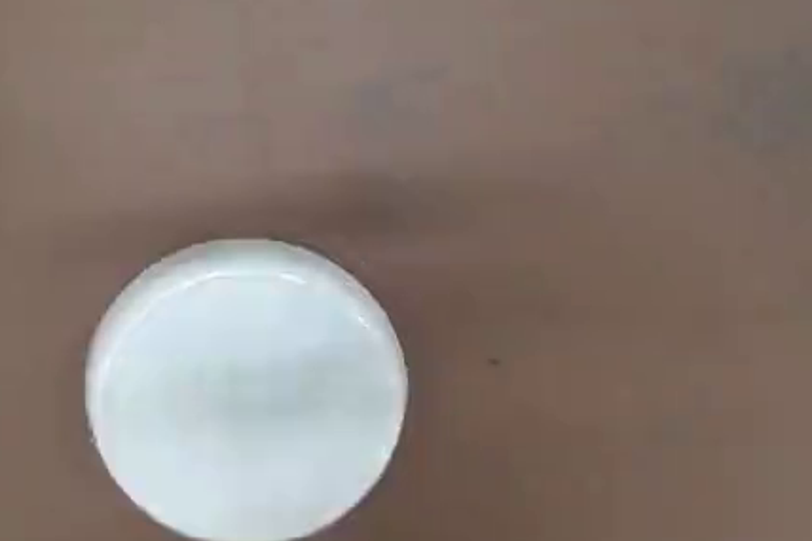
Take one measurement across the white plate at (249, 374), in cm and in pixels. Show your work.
Actual span ≈ 16.8 cm
Edges: (86, 392), (405, 392)
Apparent span = 405 − 86 = 319 px
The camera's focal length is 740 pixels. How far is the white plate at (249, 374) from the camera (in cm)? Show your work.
Distance from the camera = focal length × actual span ÷ apparent span = 740 × 16.8 ÷ 319 = 39.0 cm
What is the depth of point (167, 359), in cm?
37.4
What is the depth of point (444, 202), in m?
0.40
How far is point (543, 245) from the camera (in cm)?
40.5
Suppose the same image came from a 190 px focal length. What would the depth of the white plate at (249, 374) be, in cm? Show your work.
Distance from the camera = focal length × actual span ÷ apparent span = 190 × 16.8 ÷ 319 = 10.0 cm
